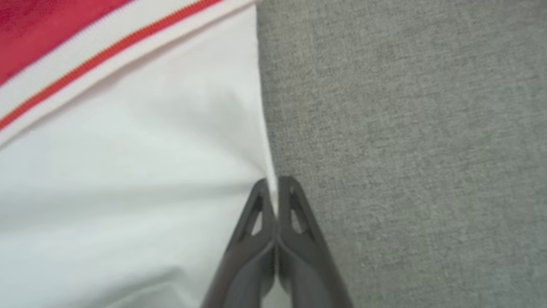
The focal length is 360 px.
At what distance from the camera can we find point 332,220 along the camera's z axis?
113 millimetres

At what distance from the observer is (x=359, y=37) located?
12.5 cm

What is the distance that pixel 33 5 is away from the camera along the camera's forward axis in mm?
123

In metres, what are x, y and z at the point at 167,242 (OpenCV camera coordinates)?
(-0.032, 0.027, 0.106)

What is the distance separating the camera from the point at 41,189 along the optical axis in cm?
10.7

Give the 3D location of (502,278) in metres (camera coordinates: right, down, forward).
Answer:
(0.070, 0.038, 0.109)

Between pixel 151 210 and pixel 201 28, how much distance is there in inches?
2.38

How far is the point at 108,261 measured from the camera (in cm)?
10.7

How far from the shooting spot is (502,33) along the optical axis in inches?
4.82

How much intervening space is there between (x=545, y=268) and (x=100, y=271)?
136 mm

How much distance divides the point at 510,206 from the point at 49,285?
14.4 cm

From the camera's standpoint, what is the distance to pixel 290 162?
11.6 centimetres

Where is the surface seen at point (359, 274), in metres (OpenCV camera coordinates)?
(0.026, 0.037, 0.110)

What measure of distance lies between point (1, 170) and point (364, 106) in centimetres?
11.8

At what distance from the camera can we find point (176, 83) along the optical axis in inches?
4.46

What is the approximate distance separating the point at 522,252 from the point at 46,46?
167 millimetres

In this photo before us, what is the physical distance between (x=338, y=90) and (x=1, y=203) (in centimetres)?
11.4

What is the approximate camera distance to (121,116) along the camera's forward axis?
0.113 metres
